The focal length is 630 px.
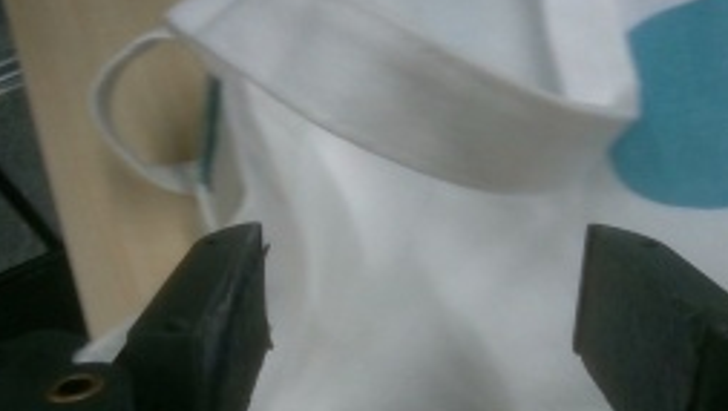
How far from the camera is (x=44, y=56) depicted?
0.250 m

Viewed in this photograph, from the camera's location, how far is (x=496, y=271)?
177 mm

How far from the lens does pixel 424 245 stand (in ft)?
0.590

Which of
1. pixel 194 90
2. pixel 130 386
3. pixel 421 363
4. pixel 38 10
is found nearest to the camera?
pixel 130 386

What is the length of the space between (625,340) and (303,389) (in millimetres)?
98

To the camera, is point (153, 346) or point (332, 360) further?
point (332, 360)

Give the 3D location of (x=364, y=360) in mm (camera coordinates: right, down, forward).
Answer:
(0, 42, 168)

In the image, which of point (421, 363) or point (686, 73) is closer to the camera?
point (421, 363)

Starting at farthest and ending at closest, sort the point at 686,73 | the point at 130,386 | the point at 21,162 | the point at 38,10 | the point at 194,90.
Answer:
the point at 21,162 > the point at 38,10 > the point at 194,90 > the point at 686,73 > the point at 130,386

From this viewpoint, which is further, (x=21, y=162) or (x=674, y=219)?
(x=21, y=162)

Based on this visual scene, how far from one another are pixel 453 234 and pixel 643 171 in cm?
6.0

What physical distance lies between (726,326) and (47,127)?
0.228m

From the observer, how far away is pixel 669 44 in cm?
19.9

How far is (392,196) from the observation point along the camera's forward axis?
18.4 cm

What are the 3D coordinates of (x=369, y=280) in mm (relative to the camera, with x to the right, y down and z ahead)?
(2, 21, 177)

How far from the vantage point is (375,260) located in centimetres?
17.9

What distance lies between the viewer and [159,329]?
0.069m

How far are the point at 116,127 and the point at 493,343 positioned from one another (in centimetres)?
15.3

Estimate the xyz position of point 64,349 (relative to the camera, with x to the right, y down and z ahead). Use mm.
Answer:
(-145, 70, 301)

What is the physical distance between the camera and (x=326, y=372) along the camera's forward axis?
0.167m

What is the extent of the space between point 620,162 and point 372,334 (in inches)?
3.54

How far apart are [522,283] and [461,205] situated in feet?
0.092

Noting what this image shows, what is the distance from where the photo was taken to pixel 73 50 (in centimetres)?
25.0
